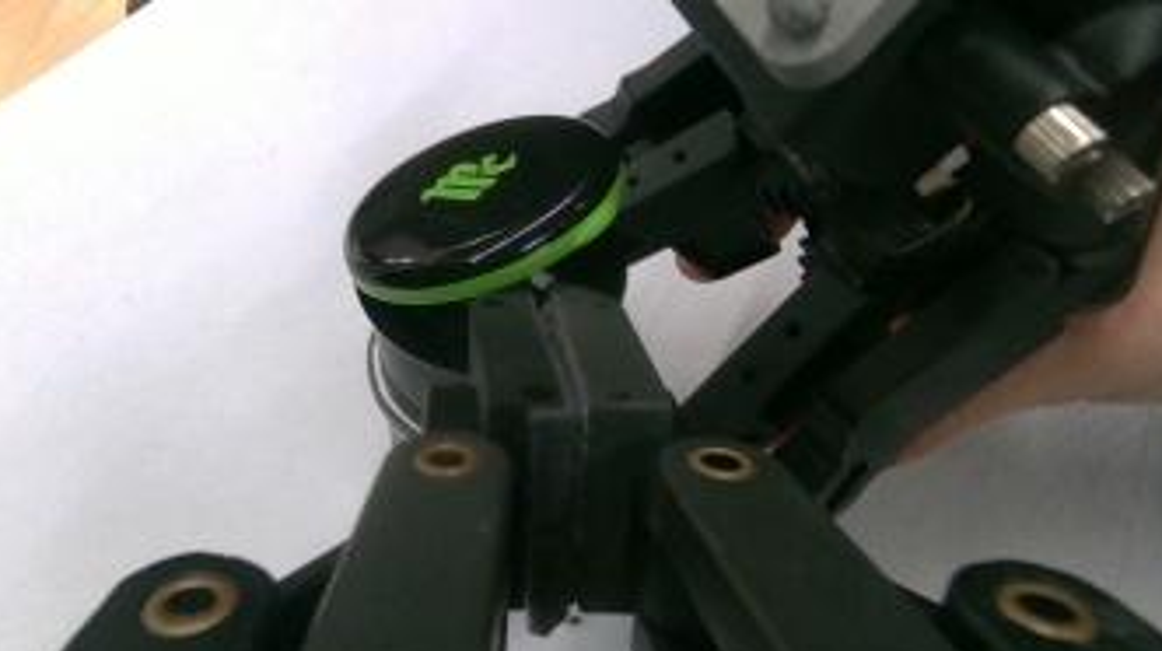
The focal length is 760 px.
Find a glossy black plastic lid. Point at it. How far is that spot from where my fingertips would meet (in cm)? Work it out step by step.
Where the fingertips would meet: at (523, 387), depth ~ 10.8 cm
Glossy black plastic lid: at (502, 201), depth ~ 12.3 cm
Ahead = object depth - fingertip depth = 12.3 - 10.8 = 1.5 cm
Right of the fingertips ~ -0.3 cm
Down from the fingertips ~ -3.1 cm
Distance = sqrt(ahead**2 + right**2 + down**2) = sqrt(1.5**2 + (-0.3)**2 + (-3.1)**2) = 3.5 cm
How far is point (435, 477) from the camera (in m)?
0.074
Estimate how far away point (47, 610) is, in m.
0.189
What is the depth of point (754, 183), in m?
0.142
